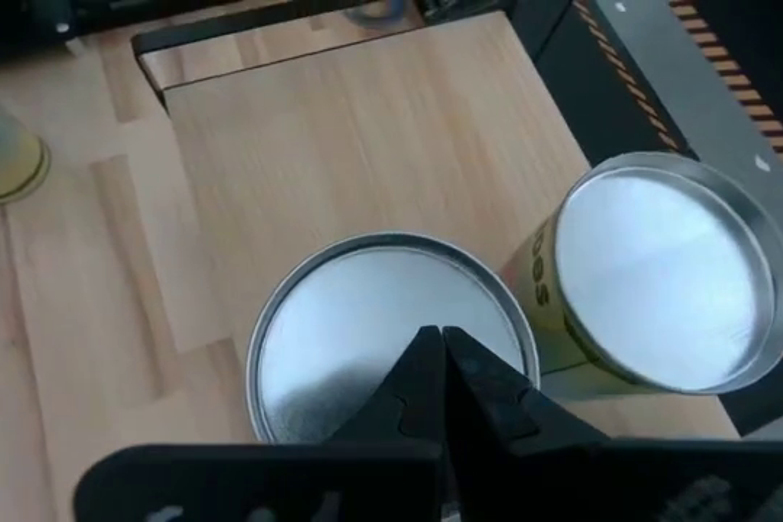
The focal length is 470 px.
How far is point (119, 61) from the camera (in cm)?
41.2
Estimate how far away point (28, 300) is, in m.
0.340
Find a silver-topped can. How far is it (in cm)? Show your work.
Pixel: (380, 341)
Opposite edges: (248, 361), (513, 294)
Apparent size = √((513 - 248)² + (361 - 294)²) = 273 px
Physical size ≈ 6.7 cm
Distance from the camera = focal length · physical size / apparent size = 470 · 6.7 / 273 = 11.5 cm
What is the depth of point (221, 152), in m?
0.230
